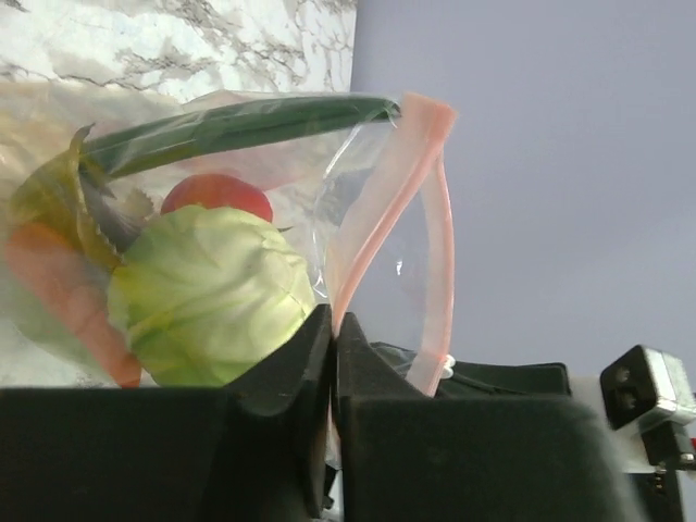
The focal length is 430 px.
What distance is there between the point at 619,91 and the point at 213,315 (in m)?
0.743

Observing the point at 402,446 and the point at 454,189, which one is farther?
the point at 454,189

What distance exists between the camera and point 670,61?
2.087 feet

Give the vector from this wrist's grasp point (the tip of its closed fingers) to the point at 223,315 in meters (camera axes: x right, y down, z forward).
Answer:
(-0.048, 0.002, 0.031)

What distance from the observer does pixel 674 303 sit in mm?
631

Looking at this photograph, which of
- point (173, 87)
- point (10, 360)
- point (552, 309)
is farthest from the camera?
point (552, 309)

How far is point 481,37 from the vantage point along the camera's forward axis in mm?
749

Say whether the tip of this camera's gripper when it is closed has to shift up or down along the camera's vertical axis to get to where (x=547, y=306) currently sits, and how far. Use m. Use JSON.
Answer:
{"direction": "down", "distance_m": 0.048}

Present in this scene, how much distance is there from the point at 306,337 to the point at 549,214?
695 millimetres

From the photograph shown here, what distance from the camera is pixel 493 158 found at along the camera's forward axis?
742 millimetres

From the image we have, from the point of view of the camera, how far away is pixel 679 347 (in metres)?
0.629

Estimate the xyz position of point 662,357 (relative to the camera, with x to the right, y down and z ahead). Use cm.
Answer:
(17.7, 5.2, 23.9)

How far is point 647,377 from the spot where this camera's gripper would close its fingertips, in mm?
192

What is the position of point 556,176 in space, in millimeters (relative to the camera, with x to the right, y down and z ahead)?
(340, -148, 701)

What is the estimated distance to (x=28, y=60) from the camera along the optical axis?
0.317 metres

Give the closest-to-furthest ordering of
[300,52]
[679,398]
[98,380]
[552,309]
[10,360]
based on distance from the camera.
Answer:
[679,398] → [10,360] → [98,380] → [300,52] → [552,309]

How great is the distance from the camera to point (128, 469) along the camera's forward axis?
1.20 inches

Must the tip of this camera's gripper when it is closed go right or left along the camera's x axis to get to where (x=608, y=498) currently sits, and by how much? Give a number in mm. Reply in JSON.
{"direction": "right", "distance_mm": 25}

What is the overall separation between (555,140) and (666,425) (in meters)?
0.586

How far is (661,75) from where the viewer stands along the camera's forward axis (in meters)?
0.640

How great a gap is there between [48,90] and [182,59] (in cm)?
15.5

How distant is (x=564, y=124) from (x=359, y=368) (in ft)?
2.443

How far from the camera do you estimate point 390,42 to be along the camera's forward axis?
2.684 feet

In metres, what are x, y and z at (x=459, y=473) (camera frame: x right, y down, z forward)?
(0.008, 0.015, 0.030)

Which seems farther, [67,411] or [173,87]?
[173,87]

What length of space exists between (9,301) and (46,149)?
11.9 cm

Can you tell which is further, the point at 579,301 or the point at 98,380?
the point at 579,301
